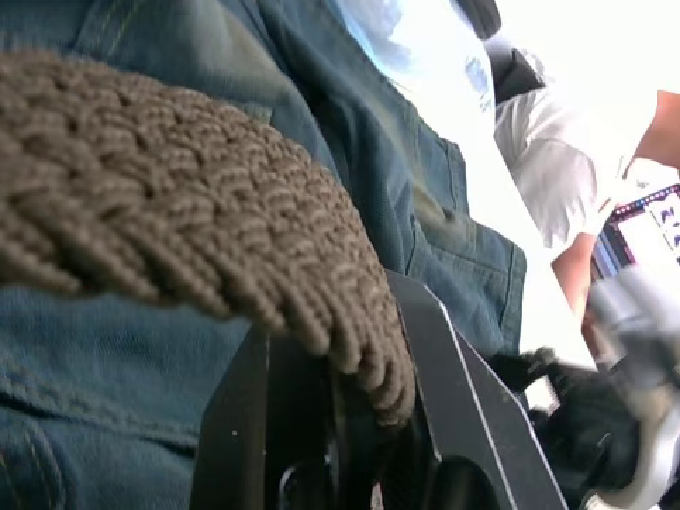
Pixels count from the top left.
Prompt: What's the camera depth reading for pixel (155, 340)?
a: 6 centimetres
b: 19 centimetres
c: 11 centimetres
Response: b

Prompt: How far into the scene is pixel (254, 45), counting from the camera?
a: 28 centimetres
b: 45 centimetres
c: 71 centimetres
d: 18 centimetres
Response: a

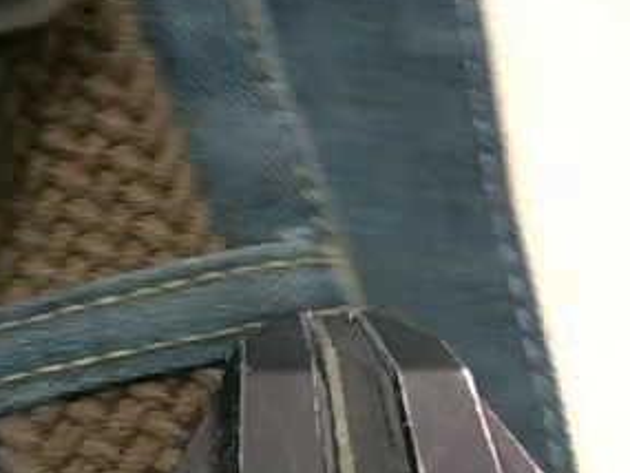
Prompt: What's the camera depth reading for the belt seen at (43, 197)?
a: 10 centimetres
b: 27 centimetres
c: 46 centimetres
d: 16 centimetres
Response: a

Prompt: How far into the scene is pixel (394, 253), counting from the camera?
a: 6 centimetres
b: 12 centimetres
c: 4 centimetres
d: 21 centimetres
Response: b

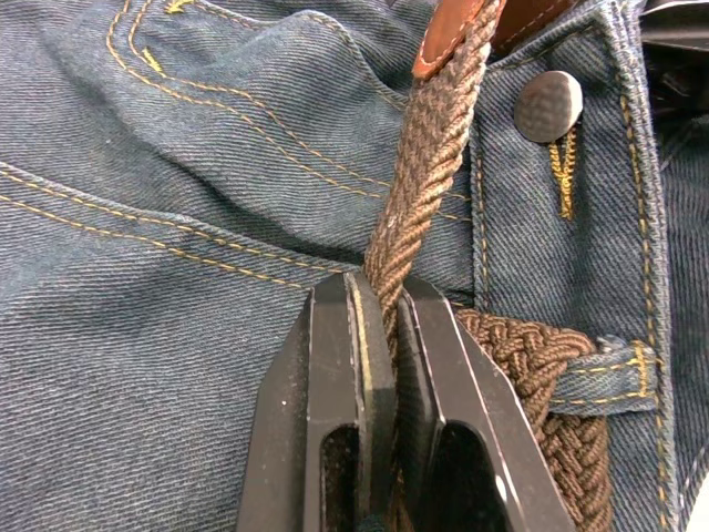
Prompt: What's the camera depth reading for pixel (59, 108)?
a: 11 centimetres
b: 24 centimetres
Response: a

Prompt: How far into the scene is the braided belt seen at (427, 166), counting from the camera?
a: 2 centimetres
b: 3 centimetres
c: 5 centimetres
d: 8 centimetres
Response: d

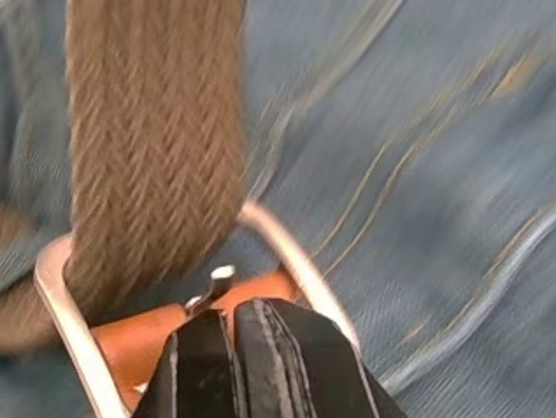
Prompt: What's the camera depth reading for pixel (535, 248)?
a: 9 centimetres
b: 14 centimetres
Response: b

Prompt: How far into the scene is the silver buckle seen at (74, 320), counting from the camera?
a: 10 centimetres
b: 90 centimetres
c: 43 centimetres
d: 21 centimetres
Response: a

